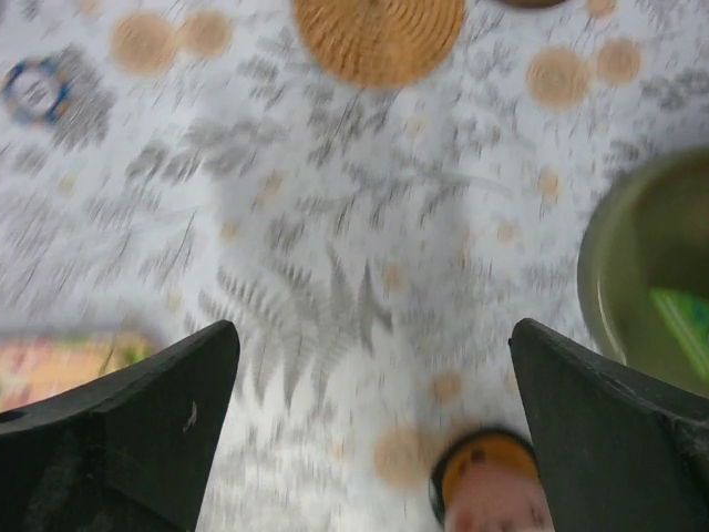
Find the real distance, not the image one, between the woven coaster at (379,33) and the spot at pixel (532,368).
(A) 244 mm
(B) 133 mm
(A) 244 mm
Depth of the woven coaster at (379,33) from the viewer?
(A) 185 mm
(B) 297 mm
(B) 297 mm
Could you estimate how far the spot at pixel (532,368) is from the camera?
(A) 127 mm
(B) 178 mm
(A) 127 mm
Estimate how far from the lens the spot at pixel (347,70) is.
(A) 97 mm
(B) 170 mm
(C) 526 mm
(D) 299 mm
(D) 299 mm
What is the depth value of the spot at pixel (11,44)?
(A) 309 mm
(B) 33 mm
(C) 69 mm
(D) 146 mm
(A) 309 mm
